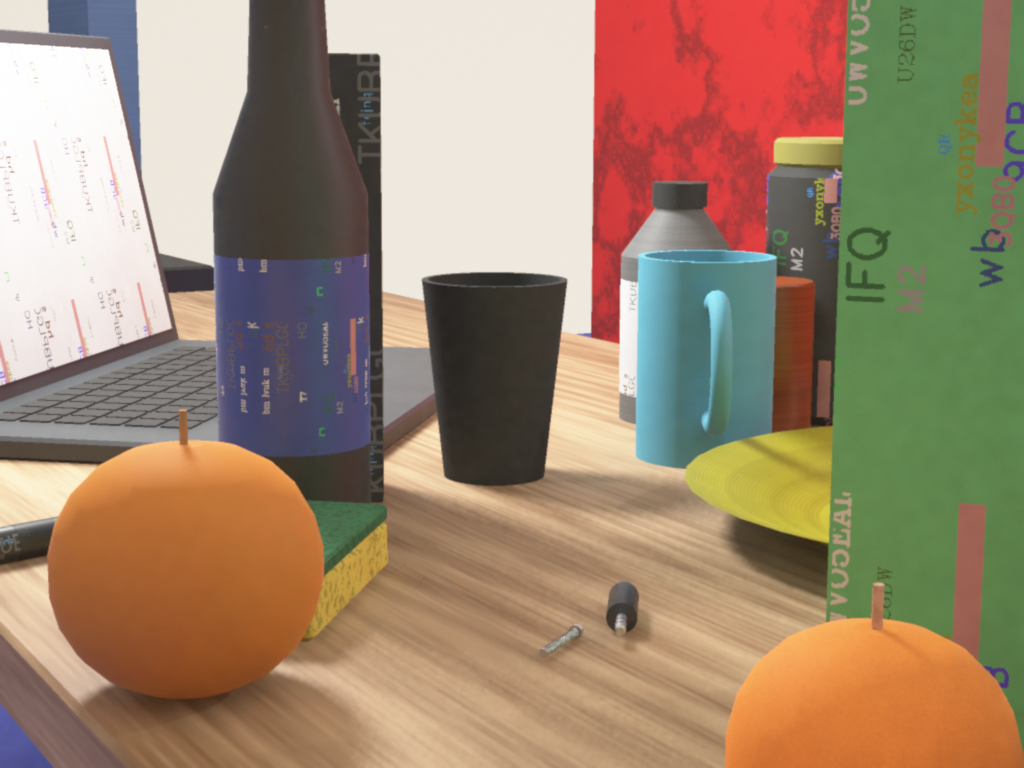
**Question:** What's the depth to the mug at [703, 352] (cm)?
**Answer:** 80.9

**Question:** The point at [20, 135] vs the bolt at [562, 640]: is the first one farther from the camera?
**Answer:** Yes.

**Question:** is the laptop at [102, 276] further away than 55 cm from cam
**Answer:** Yes.

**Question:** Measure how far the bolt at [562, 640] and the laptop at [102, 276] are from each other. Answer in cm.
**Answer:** 60.3

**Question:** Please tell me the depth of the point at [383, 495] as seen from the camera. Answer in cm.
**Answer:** 74.8

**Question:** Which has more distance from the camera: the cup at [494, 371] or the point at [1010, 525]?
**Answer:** cup at [494, 371]

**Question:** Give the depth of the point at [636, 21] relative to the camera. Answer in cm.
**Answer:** 167.9

